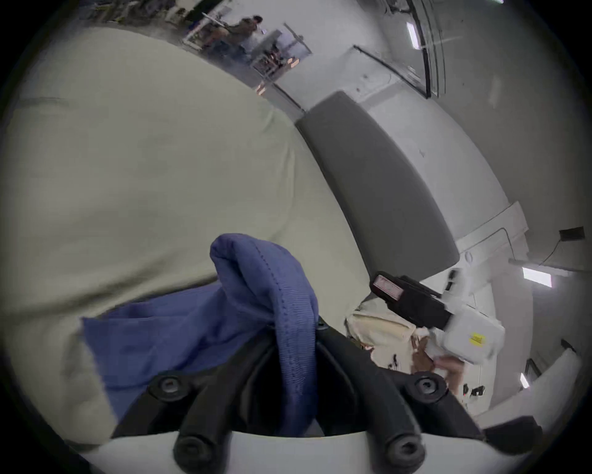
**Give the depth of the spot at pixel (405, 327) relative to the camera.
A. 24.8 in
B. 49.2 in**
A.

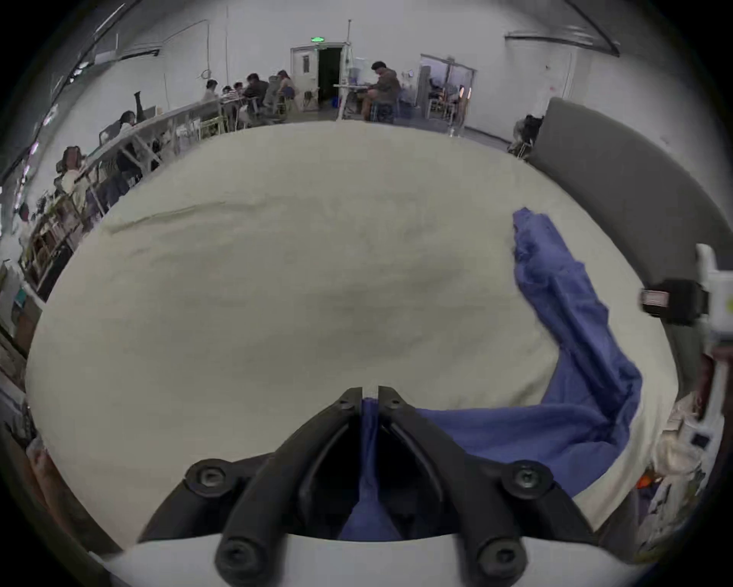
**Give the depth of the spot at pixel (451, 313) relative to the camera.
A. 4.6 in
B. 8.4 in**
B.

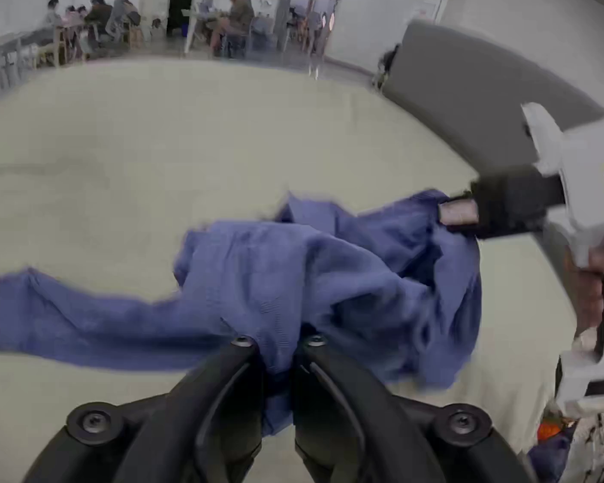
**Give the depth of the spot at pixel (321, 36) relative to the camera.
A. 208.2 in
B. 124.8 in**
A.

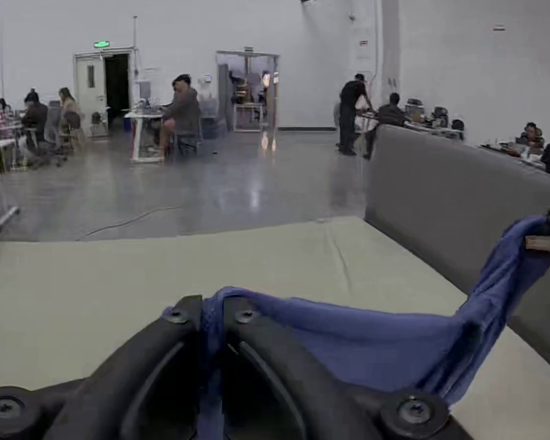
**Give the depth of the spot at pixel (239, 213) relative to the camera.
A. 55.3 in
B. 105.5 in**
B.

